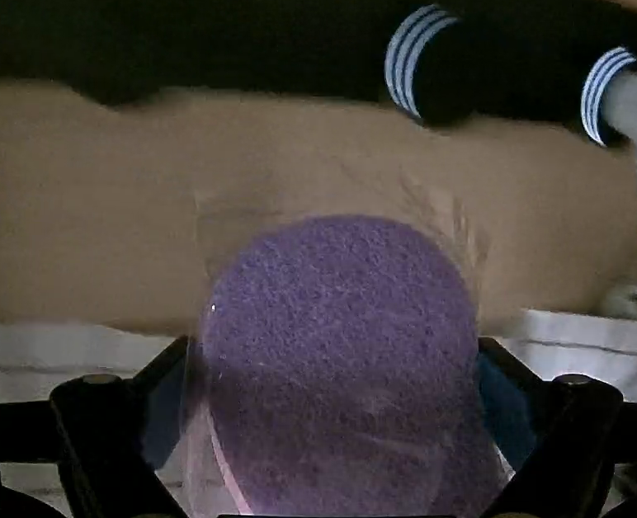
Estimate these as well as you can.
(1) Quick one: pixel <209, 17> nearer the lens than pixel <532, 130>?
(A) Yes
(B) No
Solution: A
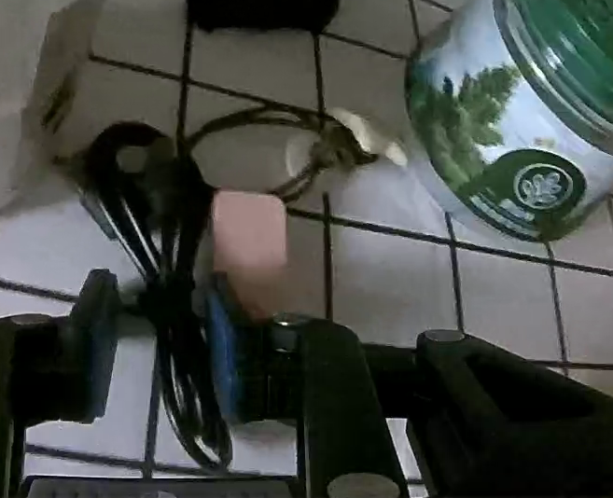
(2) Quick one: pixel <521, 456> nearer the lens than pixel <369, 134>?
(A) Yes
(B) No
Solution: A
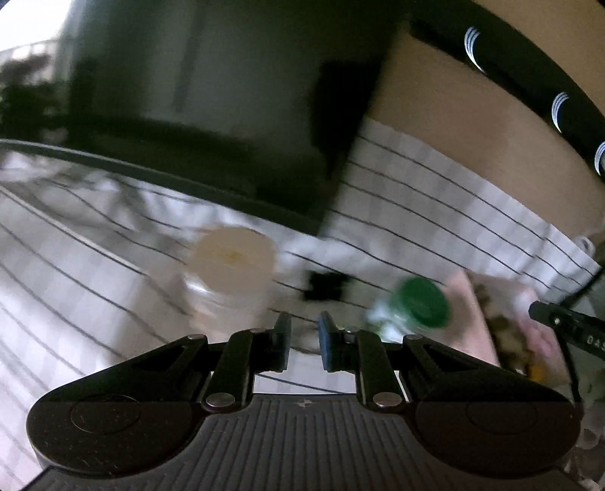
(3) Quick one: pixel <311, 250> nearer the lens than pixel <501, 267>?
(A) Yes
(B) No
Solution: A
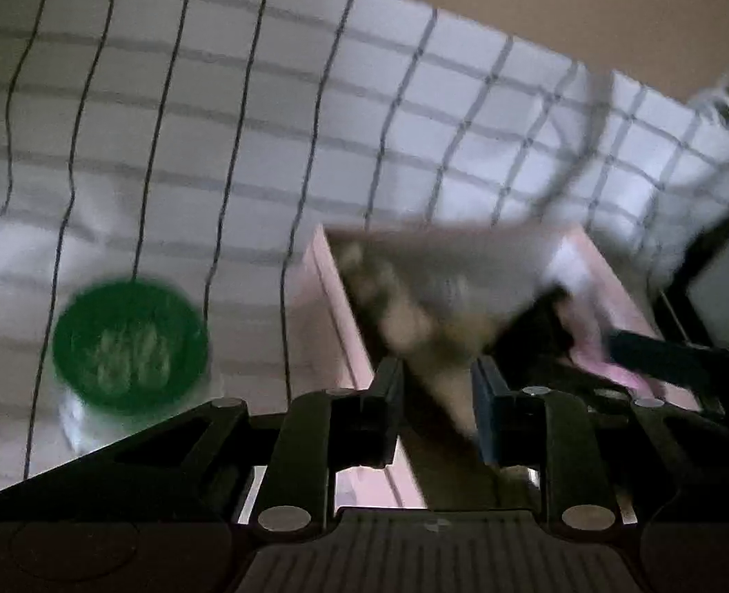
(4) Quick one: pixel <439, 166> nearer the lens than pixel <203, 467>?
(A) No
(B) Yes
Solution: A
